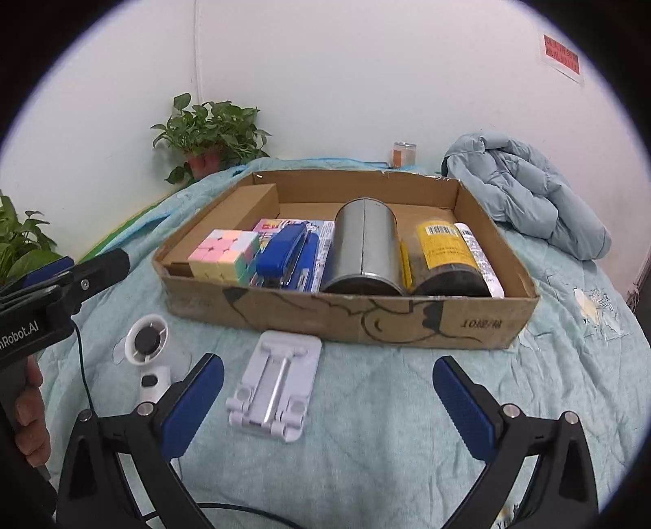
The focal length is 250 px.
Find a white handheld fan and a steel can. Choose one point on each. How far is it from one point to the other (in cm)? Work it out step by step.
White handheld fan: pixel (149, 346), depth ≈ 17.8 cm
Steel can: pixel (366, 248), depth ≈ 22.4 cm
Gap across the image ≈ 21.8 cm
Depth gap = 22.4 − 17.8 = 4.6 cm
Total distance = √(gap across the image² + depth gap²) = √(21.8² + 4.6²) = 22.3 cm
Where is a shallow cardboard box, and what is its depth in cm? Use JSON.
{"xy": [407, 322], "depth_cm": 20.4}
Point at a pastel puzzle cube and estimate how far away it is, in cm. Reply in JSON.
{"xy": [226, 254], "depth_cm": 21.6}
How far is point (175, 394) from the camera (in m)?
0.068
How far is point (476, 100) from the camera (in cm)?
66.6
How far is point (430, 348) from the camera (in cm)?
22.2
